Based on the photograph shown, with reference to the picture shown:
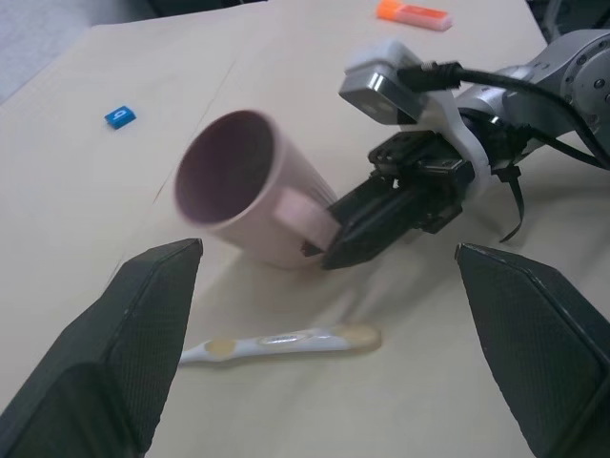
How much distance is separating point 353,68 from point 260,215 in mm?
94

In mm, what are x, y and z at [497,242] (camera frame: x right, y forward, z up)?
(136, 264, -9)

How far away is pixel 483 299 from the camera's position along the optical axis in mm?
91

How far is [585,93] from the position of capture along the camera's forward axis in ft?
0.716

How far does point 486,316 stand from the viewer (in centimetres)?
8.9

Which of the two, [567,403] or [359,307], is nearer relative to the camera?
[567,403]

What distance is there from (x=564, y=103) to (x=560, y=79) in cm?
2.2

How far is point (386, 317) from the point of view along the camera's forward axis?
24.9 cm

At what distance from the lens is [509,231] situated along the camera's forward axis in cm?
26.8

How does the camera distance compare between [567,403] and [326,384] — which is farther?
[326,384]

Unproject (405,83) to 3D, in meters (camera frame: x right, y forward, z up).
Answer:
(0.050, 0.185, 0.073)

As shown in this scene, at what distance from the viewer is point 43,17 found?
0.725 metres

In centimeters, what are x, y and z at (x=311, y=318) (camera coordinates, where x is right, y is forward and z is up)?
(0.4, 26.2, -6.1)

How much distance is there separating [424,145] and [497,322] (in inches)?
6.04

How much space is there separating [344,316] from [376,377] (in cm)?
4.5

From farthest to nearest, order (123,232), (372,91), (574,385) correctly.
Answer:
(123,232)
(372,91)
(574,385)

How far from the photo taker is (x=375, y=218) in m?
0.213

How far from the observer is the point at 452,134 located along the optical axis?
207mm

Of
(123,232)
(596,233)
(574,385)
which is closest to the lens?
(574,385)

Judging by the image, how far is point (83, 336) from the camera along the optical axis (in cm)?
6.0

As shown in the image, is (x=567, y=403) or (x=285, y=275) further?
(x=285, y=275)

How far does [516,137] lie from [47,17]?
35.02 inches
